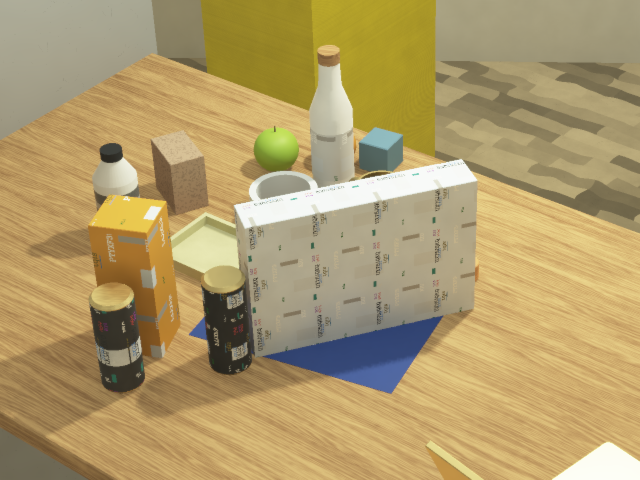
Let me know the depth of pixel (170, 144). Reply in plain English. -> Seen from the camera, pixel (170, 144) lies at a depth of 2.12m.
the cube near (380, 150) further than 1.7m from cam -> Yep.
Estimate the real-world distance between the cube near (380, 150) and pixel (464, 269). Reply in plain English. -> The direct distance between the cube near (380, 150) and pixel (464, 269) works out to 0.34m.
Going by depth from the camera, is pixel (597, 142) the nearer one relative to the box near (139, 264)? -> Nope.
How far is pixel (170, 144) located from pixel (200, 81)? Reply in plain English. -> Going straight from pixel (170, 144) to pixel (200, 81) covers 0.34m.
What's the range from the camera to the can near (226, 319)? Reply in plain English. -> Judging by eye, the can near (226, 319) is 1.79m from the camera.
